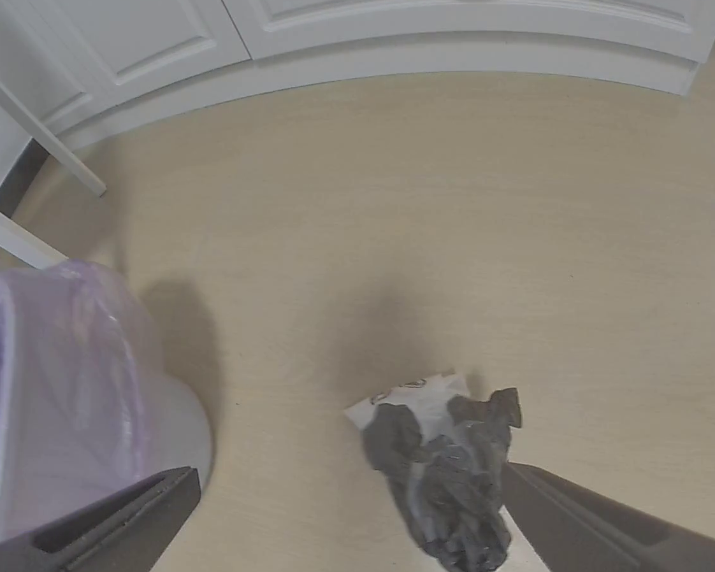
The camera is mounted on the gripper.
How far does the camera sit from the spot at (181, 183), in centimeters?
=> Estimated at 55 cm.
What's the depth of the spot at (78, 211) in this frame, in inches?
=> The depth is 25 in.
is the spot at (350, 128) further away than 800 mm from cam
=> no
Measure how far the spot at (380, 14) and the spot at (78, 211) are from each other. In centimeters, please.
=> That's roughly 76 cm.
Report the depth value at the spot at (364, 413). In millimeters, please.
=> The camera is 297 mm from the spot at (364, 413).
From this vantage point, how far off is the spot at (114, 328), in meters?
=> The camera is 0.21 m from the spot at (114, 328).
